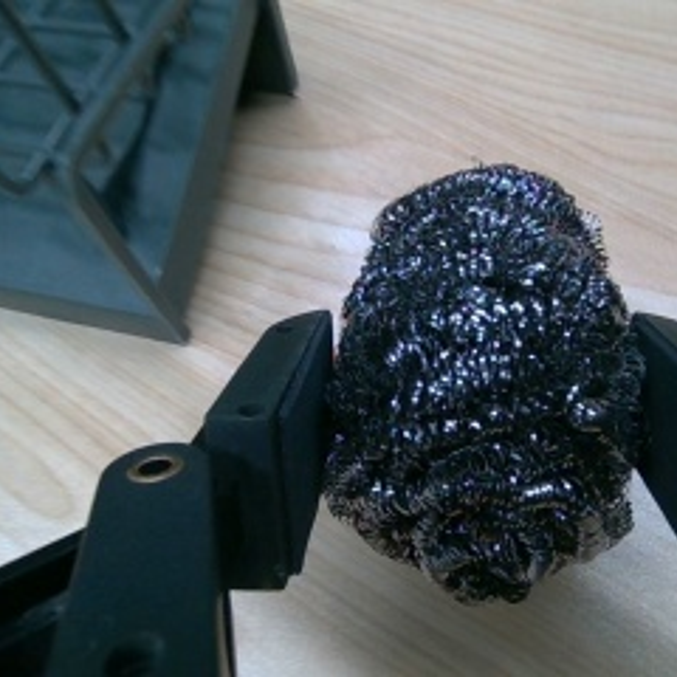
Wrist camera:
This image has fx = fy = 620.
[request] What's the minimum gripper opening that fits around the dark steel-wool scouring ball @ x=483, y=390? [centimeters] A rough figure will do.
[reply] 4 cm.
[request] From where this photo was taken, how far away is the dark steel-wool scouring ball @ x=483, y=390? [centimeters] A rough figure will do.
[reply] 7 cm.
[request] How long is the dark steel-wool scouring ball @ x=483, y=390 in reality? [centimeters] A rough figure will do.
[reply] 6 cm.
